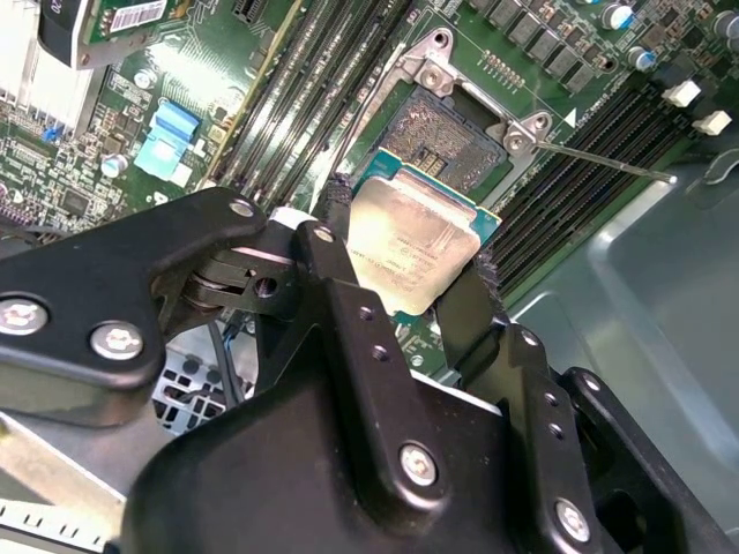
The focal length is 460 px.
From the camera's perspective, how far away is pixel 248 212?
4.15 inches

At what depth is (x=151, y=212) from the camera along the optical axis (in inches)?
3.44

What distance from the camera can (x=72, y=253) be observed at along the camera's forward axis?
70 millimetres

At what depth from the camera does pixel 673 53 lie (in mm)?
179

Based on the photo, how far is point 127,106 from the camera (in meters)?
0.198

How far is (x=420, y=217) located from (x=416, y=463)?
9.2 centimetres

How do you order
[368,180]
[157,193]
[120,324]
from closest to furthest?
[120,324] < [368,180] < [157,193]

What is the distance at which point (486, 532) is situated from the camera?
0.066 meters

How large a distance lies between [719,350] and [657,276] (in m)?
0.044

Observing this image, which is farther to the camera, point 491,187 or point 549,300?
point 549,300

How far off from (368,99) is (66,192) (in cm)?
15.5

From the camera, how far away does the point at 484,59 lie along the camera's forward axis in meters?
0.183

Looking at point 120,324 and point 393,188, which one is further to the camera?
point 393,188

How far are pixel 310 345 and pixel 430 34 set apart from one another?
145 millimetres

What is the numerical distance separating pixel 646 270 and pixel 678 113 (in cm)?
6.5

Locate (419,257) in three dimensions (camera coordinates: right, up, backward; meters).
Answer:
(0.017, 0.005, -0.149)

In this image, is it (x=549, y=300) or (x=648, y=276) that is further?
(x=549, y=300)

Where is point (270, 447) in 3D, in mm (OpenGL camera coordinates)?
(-13, -23, -60)

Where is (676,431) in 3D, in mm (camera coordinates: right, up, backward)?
(104, -53, -152)

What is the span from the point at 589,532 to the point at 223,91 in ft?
0.643

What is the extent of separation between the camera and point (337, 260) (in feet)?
0.339

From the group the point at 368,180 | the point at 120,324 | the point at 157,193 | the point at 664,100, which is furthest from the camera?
the point at 157,193

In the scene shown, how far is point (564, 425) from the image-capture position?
0.289ft
